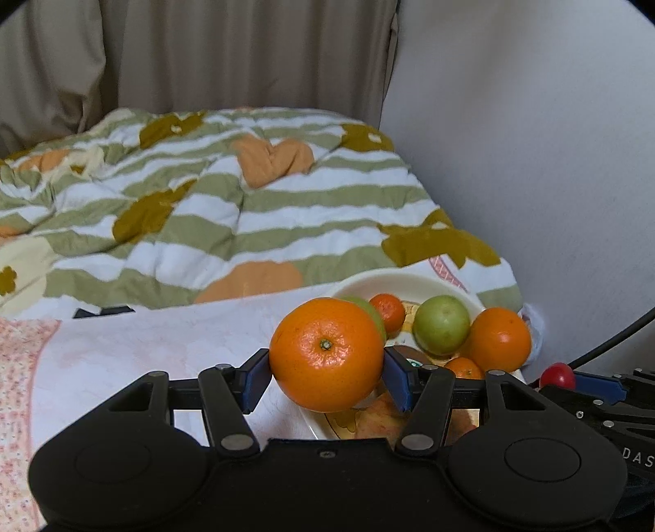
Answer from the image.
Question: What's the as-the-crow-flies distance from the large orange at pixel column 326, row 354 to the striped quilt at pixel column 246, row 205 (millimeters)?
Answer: 596 millimeters.

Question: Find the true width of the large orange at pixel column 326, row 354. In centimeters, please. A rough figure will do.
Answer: 5 centimeters.

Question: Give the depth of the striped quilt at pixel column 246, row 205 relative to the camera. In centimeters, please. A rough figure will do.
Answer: 66 centimeters.

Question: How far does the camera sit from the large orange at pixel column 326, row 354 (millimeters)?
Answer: 129 millimeters.

